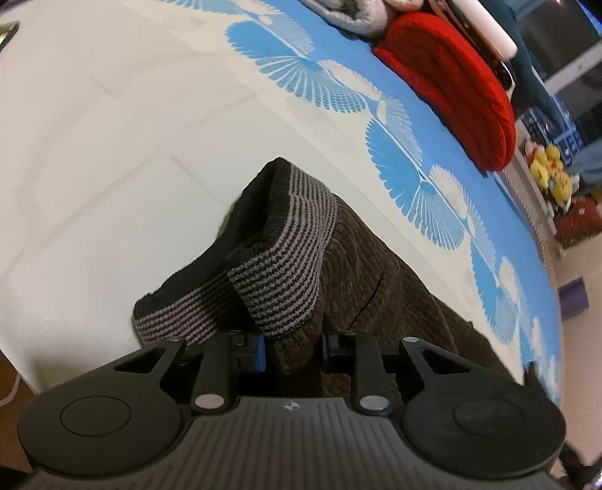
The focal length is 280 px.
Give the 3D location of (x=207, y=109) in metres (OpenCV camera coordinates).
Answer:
(-0.088, -0.146, 0.250)

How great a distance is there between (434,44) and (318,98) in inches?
21.22

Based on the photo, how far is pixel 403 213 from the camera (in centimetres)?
37.0

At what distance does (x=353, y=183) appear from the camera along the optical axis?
1.081 ft

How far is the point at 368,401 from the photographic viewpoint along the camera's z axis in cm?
6.0

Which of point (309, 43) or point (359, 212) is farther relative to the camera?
point (309, 43)

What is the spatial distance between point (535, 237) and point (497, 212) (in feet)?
2.494

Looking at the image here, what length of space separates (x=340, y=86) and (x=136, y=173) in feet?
1.292

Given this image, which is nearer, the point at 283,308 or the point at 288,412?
the point at 288,412

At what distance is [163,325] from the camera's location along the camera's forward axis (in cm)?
13.0

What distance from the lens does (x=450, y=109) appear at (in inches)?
27.22

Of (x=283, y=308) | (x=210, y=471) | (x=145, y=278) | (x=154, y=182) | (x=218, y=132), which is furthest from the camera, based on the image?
(x=218, y=132)

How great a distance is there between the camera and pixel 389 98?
0.539m

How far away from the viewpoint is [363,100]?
1.494 feet

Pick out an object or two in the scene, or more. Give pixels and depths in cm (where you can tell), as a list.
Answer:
- striped waistband [286, 259]
- spread [94, 150]: 17.1 cm

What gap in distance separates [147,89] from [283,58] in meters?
0.252

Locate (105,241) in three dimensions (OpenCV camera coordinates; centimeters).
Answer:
(-12.7, -0.8, 15.8)

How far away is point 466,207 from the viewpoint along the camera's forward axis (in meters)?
0.547
